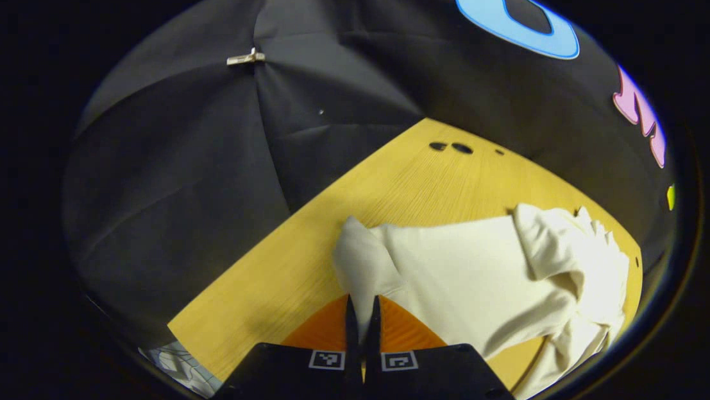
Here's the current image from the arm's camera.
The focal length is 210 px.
How far does the point at column 353, row 332 lie from the point of view of this shot?
A) 8 cm
B) 4 cm
C) 2 cm
D) 18 cm
A
Which is more close to camera, the wooden table @ column 405, row 178 or the cream-white garment @ column 482, row 274?
A) the cream-white garment
B) the wooden table
A
How far back from the lens is the point at column 254, row 309?
A) 8 cm
B) 31 cm
C) 4 cm
D) 16 cm
D
please estimate depth for the point at column 527, row 192
A) 31 cm
B) 59 cm
C) 16 cm
D) 9 cm
A
Would you say the point at column 485, row 76 or the point at column 311, row 336 is farther from the camera?
A) the point at column 485, row 76
B) the point at column 311, row 336
A
Estimate how far from the lens the point at column 256, row 259 is.
A) 4 cm
B) 7 cm
C) 12 cm
D) 21 cm
D
Calculate the distance from the wooden table @ column 405, row 178 to the cream-white garment @ column 482, row 274.
A) 21 cm
B) 15 cm
A
